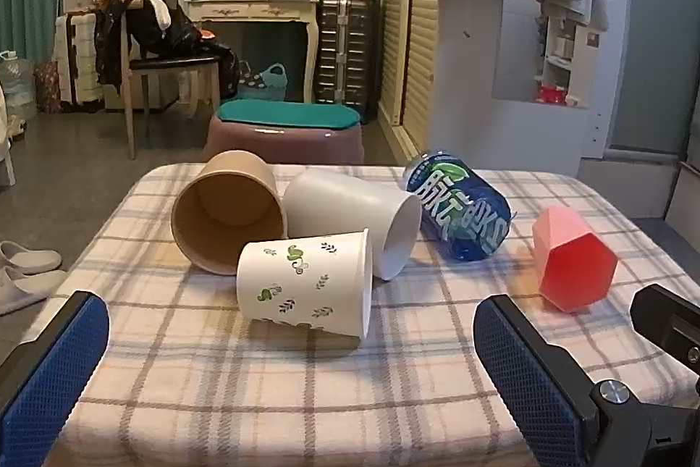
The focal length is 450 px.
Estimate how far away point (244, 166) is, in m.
0.36
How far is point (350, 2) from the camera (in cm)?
231.3
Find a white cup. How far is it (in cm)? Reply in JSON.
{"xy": [315, 280], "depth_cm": 26.1}
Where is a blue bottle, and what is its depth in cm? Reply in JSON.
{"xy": [465, 211], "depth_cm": 34.3}
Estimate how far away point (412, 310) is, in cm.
31.1
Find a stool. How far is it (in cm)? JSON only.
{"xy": [284, 133], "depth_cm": 88.2}
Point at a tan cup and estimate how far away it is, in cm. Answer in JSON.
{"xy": [227, 208], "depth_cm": 40.9}
